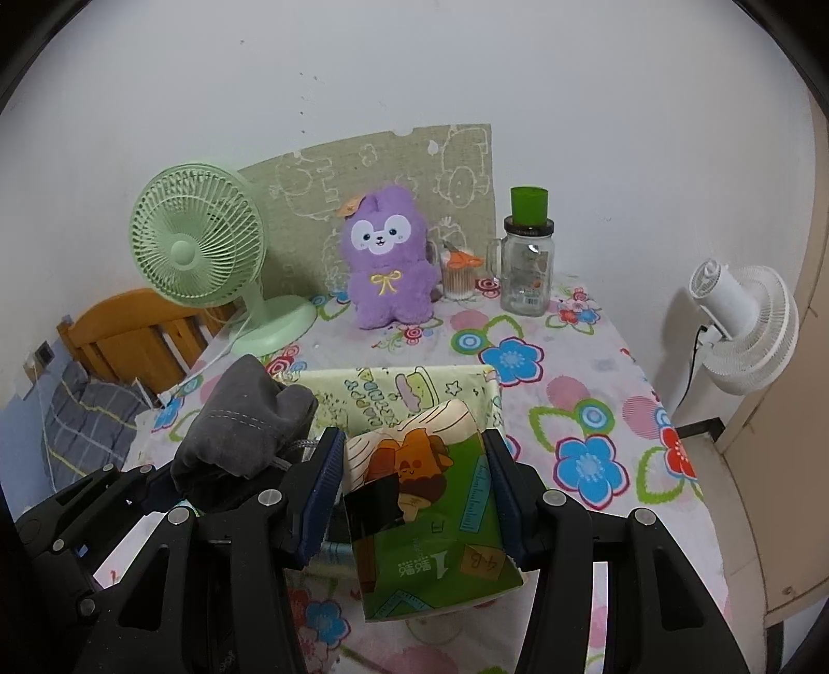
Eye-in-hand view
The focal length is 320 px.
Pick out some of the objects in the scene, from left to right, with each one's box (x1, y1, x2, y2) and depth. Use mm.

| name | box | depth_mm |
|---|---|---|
| green desk fan | [130, 164, 317, 356] | 305 |
| gray cloth pouch | [171, 355, 318, 512] | 103 |
| purple plush toy | [341, 185, 440, 329] | 442 |
| cotton swab container | [440, 249, 478, 300] | 500 |
| glass jar | [487, 216, 554, 317] | 410 |
| green plastic cup | [511, 186, 549, 227] | 364 |

